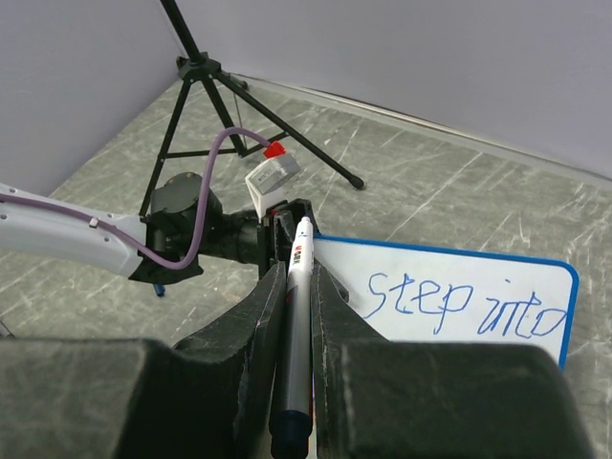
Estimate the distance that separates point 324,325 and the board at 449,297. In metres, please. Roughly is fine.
0.36 meters
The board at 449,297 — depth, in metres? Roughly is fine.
0.41 meters
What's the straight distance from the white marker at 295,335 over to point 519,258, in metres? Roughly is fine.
0.36 meters
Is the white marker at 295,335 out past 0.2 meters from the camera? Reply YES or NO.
NO
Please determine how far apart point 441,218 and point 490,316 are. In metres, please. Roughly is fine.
0.24 meters
